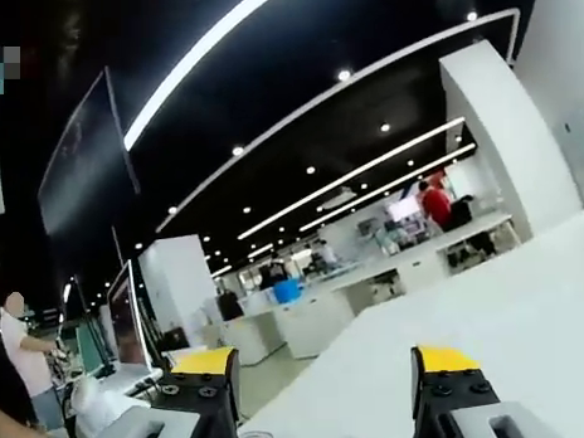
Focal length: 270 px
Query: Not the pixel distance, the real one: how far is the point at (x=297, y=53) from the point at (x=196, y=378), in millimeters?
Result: 2622
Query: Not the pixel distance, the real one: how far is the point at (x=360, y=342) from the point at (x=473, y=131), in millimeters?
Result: 2876
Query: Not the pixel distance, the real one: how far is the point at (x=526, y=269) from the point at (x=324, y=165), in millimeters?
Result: 4021
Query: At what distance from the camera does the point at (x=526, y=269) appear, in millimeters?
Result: 545
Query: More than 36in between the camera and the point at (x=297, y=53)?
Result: yep
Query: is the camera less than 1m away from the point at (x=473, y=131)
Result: nope
